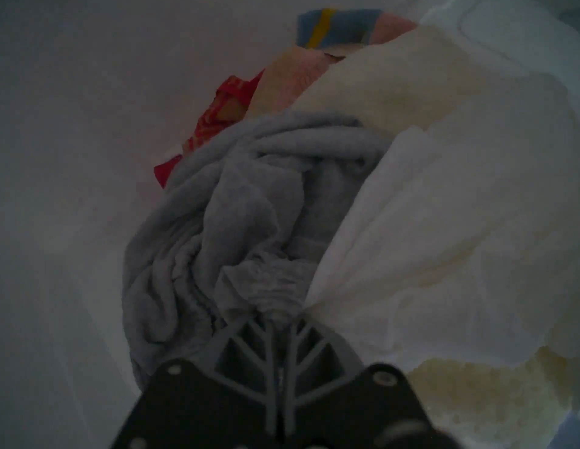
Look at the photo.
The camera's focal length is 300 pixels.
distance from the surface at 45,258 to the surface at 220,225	38 centimetres
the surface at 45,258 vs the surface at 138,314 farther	The surface at 45,258
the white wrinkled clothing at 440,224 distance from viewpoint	13 centimetres
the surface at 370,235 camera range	14 centimetres
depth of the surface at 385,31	22 centimetres
